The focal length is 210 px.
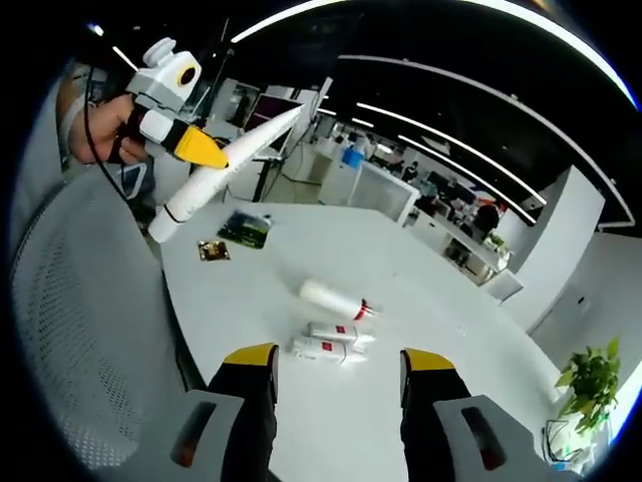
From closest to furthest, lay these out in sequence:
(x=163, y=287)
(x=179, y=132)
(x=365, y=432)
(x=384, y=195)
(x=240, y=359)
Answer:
1. (x=240, y=359)
2. (x=179, y=132)
3. (x=365, y=432)
4. (x=163, y=287)
5. (x=384, y=195)

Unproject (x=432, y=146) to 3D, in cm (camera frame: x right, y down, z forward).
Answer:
(254.6, -273.3, 457.8)

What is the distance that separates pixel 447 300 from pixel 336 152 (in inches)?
119.33

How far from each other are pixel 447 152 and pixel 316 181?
11.535 ft

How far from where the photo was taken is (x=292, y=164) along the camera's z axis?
3.640 metres

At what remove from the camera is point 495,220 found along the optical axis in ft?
11.046

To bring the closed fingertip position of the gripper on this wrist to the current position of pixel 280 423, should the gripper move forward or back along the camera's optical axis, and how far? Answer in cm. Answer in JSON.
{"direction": "forward", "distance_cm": 5.8}

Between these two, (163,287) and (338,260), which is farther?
(338,260)

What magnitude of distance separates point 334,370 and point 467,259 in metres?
4.488

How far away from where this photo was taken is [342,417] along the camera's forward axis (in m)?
0.221

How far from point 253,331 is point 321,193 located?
3.163 meters

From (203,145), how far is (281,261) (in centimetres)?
34.6

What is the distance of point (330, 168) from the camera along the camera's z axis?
309.3 cm

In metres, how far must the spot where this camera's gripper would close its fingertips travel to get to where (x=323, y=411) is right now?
0.181

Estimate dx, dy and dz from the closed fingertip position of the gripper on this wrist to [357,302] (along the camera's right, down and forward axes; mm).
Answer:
(32, 40, 262)

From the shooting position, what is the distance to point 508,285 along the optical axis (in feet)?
4.286

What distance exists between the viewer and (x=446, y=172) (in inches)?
183.95

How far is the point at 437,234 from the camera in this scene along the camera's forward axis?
223.5cm

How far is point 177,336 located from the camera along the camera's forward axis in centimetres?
21.9

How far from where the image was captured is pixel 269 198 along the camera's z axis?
8.640 feet

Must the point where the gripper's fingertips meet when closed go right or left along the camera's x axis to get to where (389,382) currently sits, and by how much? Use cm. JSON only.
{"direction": "right", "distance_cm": 8.1}

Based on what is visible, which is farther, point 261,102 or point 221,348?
point 261,102

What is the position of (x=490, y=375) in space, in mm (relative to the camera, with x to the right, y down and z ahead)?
(426, 337, 389)

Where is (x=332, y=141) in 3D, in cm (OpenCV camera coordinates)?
(-3.1, -184.9, 320.8)

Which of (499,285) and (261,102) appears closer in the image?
(261,102)

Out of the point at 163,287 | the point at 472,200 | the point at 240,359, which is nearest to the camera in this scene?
the point at 240,359

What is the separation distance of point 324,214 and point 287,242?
31.9 cm
